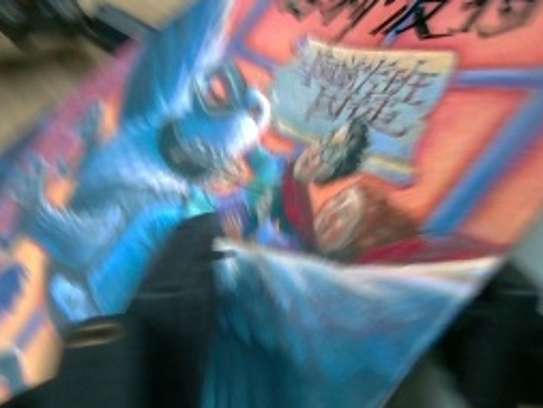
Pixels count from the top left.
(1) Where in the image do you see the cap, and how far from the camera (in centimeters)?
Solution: I can't find the cap in this picture.
(2) I'm checking: the surface at [395, 44] further than 7.2 centimetres from the camera?
Solution: yes
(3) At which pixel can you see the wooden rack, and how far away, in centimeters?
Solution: I can't see the wooden rack here.
(4) Please tell me whether the surface at [340, 110] or the surface at [280, 97] is farther from the camera.
Solution: the surface at [280, 97]
